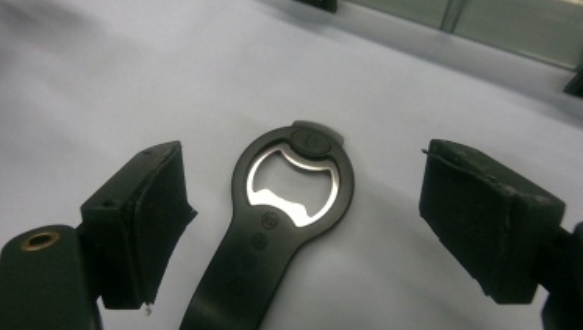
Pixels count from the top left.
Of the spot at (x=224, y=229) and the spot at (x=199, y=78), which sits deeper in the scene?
the spot at (x=199, y=78)
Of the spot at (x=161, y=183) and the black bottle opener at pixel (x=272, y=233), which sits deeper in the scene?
the black bottle opener at pixel (x=272, y=233)
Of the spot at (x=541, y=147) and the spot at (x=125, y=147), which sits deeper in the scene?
the spot at (x=125, y=147)
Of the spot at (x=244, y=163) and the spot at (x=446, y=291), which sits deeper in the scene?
the spot at (x=244, y=163)
